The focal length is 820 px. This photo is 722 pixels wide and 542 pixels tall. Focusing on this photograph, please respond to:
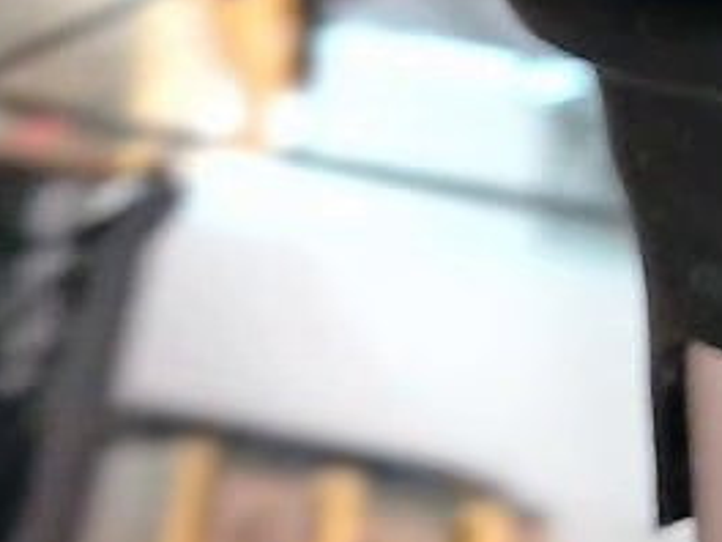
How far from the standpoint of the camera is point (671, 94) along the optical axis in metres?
0.075

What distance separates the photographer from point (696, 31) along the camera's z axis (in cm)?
6.7

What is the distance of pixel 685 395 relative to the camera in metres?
0.109

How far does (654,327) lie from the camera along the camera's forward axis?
0.113 m
